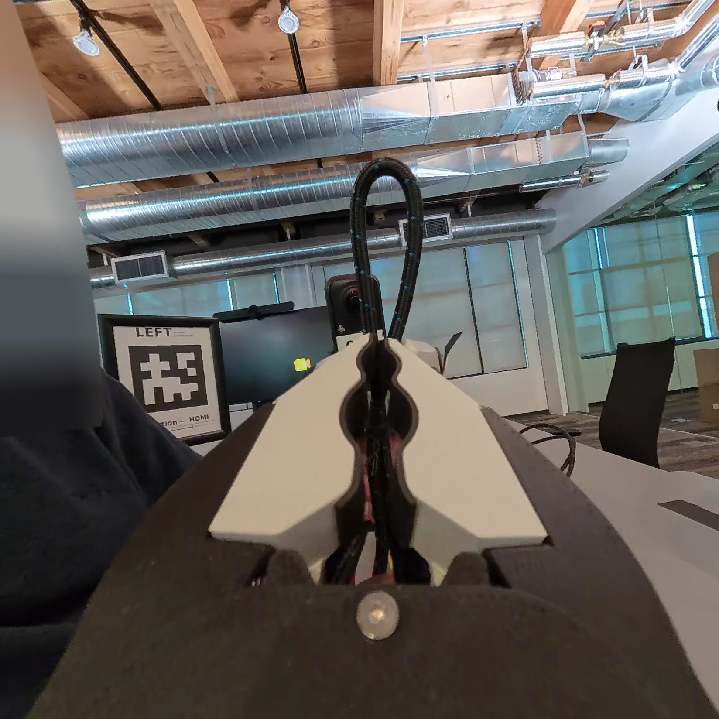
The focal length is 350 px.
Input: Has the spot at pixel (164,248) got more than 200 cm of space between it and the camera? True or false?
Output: true
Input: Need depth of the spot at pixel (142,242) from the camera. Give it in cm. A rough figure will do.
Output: around 485 cm
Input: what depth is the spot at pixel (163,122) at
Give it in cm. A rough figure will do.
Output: around 262 cm
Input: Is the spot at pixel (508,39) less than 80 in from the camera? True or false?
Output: false
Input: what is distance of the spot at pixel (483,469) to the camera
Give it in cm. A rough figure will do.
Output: around 7 cm
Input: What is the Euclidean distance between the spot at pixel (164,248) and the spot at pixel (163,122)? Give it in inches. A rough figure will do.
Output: around 106 in
